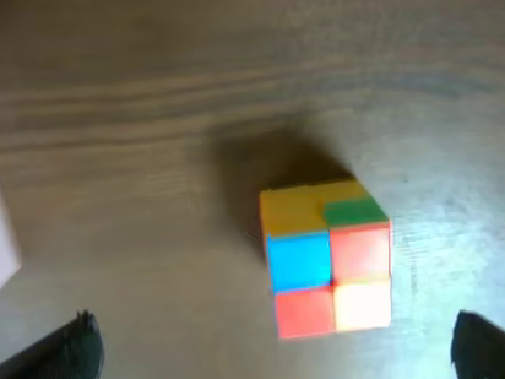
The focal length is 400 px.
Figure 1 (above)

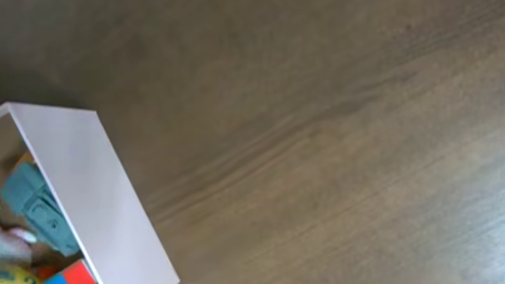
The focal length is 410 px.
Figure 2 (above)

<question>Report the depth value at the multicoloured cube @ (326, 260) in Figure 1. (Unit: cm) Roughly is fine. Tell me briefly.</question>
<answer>About 16 cm from the camera.</answer>
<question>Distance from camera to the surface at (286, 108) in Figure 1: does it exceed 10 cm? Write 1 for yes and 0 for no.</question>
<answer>1</answer>
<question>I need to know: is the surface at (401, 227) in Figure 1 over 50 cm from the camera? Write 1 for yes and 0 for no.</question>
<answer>0</answer>
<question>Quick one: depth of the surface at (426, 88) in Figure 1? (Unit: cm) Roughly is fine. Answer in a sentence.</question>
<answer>I'd estimate 19 cm.</answer>
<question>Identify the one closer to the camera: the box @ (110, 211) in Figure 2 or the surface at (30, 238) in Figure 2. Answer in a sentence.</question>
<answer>It looks like the box @ (110, 211) in Figure 2 is nearer.</answer>
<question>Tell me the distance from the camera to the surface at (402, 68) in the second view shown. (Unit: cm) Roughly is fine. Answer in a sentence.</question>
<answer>Its depth is about 35 cm.</answer>
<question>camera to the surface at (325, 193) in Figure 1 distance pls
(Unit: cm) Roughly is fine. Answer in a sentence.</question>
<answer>Its depth is about 19 cm.</answer>
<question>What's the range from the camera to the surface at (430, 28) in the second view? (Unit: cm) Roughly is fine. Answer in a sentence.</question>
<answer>It's about 34 cm away.</answer>
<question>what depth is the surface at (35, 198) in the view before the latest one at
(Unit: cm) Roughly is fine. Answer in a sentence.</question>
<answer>I'd estimate 20 cm.</answer>
